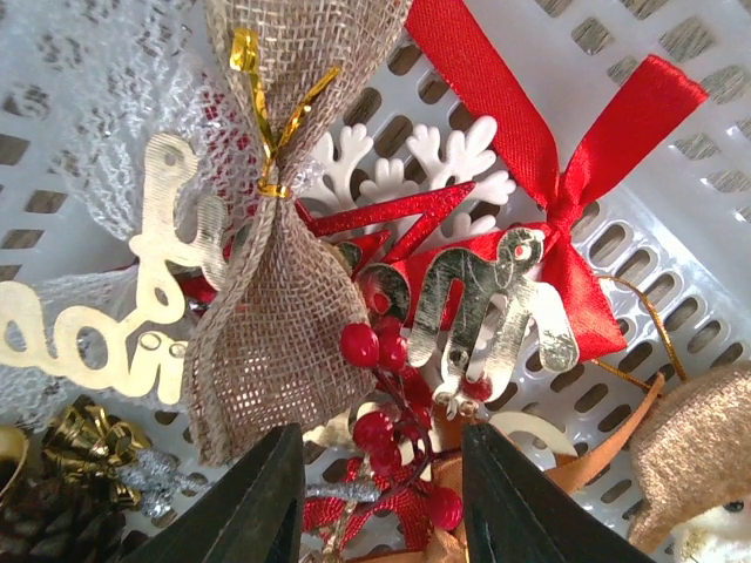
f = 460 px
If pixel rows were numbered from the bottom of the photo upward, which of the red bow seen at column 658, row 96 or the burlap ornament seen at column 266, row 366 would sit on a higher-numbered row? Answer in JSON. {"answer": "the red bow"}
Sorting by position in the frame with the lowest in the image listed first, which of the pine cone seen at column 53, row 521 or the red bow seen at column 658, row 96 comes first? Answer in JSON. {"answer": "the pine cone"}
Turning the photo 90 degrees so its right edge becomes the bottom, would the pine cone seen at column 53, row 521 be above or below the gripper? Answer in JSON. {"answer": "above"}
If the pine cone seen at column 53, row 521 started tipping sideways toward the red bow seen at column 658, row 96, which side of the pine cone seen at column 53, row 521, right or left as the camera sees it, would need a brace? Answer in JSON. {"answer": "right"}
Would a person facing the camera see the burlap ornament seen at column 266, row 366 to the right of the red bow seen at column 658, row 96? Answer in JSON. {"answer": "yes"}
